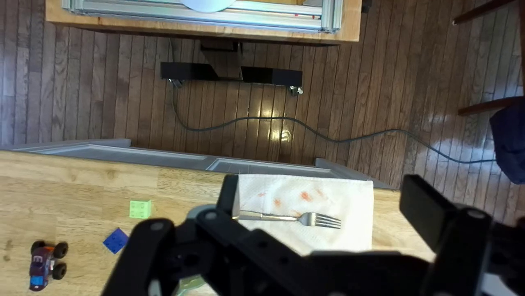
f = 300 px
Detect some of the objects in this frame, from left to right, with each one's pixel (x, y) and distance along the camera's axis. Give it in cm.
1. blue toy block: [116, 241], 55.9 cm
2. green toy block: [138, 209], 56.4 cm
3. silver fork: [311, 218], 56.4 cm
4. white paper napkin: [350, 201], 57.0 cm

